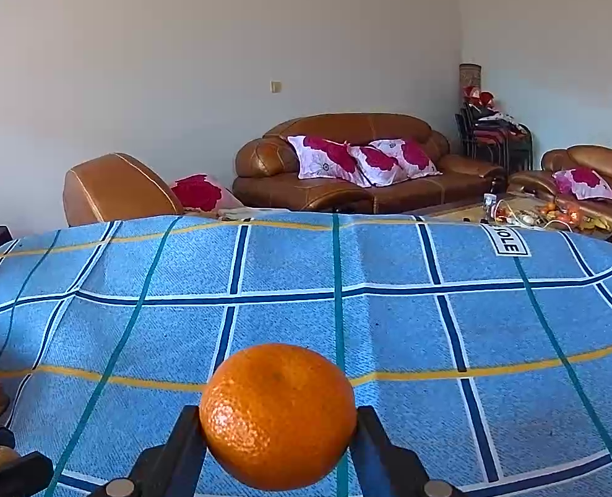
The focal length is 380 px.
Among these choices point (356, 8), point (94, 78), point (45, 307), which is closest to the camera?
point (45, 307)

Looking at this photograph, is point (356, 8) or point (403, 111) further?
point (403, 111)

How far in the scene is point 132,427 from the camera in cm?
19.0

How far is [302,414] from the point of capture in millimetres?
91

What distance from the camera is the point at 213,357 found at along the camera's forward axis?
0.243 metres

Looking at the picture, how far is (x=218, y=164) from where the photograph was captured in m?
2.608

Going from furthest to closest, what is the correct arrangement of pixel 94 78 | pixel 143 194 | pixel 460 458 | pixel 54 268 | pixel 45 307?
pixel 94 78 > pixel 143 194 > pixel 54 268 > pixel 45 307 > pixel 460 458

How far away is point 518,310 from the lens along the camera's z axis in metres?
0.249

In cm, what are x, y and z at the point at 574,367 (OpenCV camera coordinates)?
(18.3, 6.9, 19.9)

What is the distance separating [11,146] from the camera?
175.6 centimetres

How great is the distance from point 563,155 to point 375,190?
6.939ft

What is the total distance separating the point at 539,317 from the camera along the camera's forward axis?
9.50 inches

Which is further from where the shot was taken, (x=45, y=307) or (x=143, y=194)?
(x=143, y=194)

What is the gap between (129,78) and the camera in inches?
82.41

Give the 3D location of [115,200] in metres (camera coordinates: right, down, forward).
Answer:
(-0.622, -0.179, 1.145)

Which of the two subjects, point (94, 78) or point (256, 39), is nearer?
point (94, 78)

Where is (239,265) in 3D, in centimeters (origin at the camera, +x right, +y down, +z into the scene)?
(-5.2, 1.3, 30.0)

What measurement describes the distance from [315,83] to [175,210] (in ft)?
6.965

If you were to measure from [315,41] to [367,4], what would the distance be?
2.517ft

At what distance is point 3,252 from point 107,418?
1.026ft

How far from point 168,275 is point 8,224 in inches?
91.73

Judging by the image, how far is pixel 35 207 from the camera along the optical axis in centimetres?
194.5

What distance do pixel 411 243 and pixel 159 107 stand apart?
2408 mm
